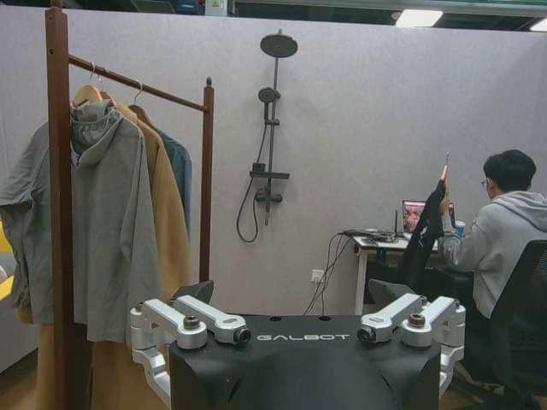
Q: Which of the point at (255, 76) or the point at (90, 165) is the shorter distance from the camera?
A: the point at (90, 165)
Q: Which of the point at (179, 187) or the point at (56, 194) is the shorter distance from the camera?
A: the point at (56, 194)
Q: Which of the point at (133, 139) or the point at (202, 96) is the shorter distance from the camera?
A: the point at (133, 139)
Q: Give me the depth of the point at (283, 178). Use millimeters.
A: Depth: 2224 mm.
